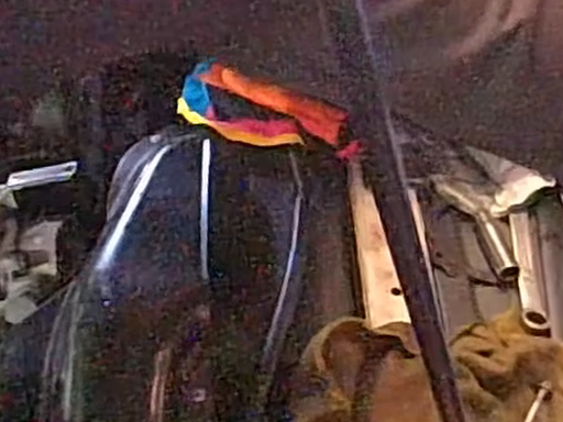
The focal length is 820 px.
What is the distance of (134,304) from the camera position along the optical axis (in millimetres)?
527

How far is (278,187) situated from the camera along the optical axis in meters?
0.60

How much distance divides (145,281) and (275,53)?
0.22 meters

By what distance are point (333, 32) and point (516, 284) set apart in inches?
9.29

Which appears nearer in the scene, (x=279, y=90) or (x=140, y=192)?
(x=140, y=192)

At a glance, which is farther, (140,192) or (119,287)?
(140,192)

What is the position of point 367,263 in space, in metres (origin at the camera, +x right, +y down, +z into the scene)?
(0.063, 0.038, 0.593)

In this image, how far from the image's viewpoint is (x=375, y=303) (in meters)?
0.56

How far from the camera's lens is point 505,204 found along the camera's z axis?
645 mm

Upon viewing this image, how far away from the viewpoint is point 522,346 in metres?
0.54

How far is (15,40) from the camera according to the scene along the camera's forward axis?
1.819 ft

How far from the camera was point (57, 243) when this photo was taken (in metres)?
0.65

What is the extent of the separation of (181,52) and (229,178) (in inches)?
4.18

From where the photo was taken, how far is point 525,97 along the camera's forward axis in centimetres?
62.9

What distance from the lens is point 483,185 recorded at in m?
0.66

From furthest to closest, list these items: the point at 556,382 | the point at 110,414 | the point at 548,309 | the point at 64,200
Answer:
the point at 64,200 → the point at 548,309 → the point at 556,382 → the point at 110,414

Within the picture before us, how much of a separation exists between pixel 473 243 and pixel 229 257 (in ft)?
0.65

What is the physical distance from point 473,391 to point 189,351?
0.595 feet

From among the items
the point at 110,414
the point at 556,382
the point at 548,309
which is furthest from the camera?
the point at 548,309

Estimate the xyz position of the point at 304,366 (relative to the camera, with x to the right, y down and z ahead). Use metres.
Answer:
(0.014, 0.097, 0.506)

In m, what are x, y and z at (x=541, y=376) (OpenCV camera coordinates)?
(0.174, 0.111, 0.533)

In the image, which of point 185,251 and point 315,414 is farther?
point 185,251

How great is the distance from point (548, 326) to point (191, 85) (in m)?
0.35
